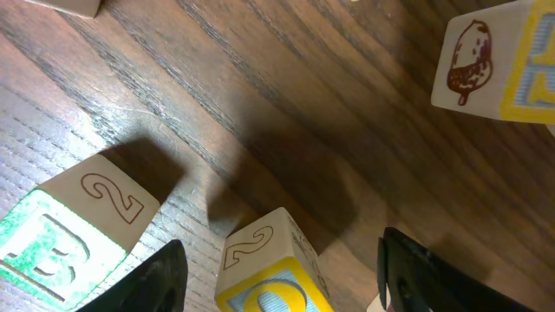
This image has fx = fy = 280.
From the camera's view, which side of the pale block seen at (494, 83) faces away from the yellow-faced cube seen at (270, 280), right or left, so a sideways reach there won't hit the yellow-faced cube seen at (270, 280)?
Right
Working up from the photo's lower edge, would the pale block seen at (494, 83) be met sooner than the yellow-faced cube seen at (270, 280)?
No
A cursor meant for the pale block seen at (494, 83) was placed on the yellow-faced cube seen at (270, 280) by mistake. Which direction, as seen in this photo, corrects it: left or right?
Right
